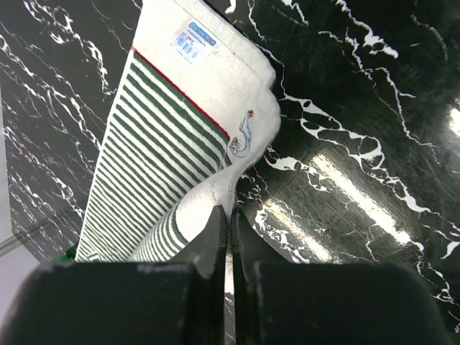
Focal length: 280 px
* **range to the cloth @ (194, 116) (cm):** 30.8
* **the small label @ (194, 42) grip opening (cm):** 3.8
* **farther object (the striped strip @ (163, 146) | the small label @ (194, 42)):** striped strip
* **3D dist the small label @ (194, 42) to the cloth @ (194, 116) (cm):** 7.5
